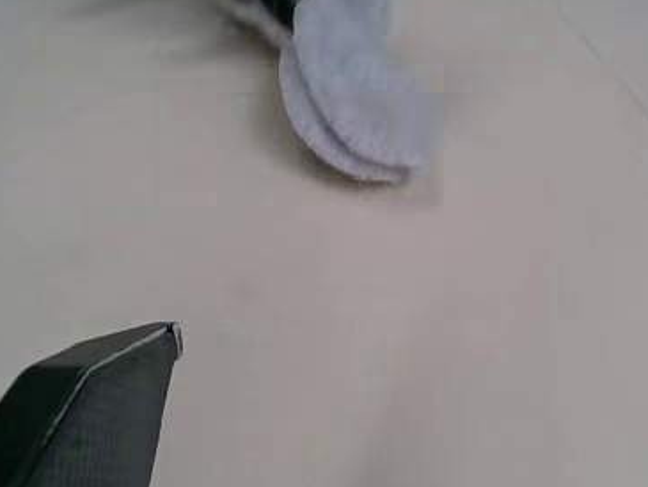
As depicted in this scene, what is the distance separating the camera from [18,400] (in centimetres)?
7.1

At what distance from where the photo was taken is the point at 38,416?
6.8 centimetres

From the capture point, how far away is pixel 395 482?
0.186 metres

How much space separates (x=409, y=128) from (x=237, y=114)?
76mm

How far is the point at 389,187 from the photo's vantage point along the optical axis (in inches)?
11.64

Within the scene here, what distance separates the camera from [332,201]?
0.919ft

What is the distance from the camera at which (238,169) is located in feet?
0.931

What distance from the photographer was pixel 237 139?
0.982 feet

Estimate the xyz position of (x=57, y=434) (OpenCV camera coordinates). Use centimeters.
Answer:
(-2.5, 1.8, 6.7)

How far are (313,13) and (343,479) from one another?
0.219 metres

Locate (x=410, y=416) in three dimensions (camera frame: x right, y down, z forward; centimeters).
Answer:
(2.6, 5.2, 20.5)

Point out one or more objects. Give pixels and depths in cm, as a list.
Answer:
- socks (343, 87): 30.9 cm

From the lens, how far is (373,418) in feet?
0.663
